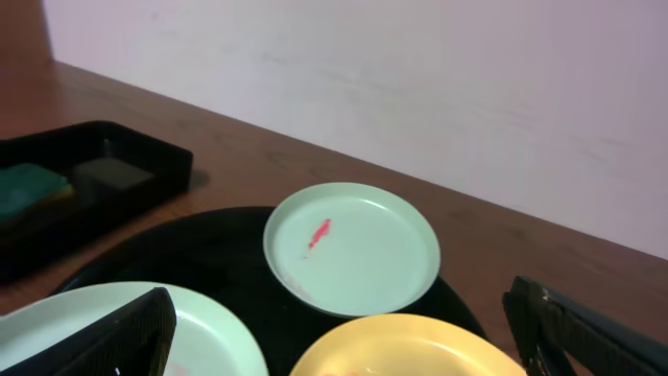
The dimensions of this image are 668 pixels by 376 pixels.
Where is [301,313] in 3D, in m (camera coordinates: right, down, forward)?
(-0.027, 0.114, 0.302)

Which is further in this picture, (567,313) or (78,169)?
(78,169)

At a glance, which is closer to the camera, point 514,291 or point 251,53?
point 514,291

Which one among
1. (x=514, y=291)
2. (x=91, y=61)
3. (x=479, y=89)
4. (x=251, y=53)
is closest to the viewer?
(x=514, y=291)

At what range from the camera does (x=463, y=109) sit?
0.541m

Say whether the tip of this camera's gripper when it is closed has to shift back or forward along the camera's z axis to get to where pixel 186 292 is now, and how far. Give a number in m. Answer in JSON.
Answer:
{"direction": "forward", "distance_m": 0.178}

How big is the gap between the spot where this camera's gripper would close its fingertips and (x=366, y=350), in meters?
0.204

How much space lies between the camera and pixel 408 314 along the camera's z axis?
0.940 feet

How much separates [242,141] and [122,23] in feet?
1.391

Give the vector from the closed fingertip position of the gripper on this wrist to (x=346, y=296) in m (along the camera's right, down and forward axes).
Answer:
(0.014, 0.069, 0.226)

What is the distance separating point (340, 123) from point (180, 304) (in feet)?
1.448

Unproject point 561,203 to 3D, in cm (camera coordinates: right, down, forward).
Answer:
(36.8, 2.6, 53.7)

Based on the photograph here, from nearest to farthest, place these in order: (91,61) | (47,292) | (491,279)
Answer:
(47,292) < (491,279) < (91,61)

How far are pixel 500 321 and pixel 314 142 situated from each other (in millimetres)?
445

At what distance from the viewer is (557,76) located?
0.478 meters

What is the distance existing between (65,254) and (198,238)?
0.120m

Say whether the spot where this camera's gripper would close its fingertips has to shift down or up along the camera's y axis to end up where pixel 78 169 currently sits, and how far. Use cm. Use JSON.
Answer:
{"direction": "up", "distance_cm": 5.7}

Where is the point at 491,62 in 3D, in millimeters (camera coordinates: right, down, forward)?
(239, -186, 502)

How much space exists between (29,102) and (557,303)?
81.5 cm

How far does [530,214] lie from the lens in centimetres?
56.1

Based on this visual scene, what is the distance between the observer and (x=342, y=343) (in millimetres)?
268

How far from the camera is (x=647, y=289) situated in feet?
1.412

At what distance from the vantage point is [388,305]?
12.39 inches

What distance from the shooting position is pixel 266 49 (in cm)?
63.3

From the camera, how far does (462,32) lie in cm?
50.3

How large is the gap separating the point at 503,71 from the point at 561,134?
12.7 cm
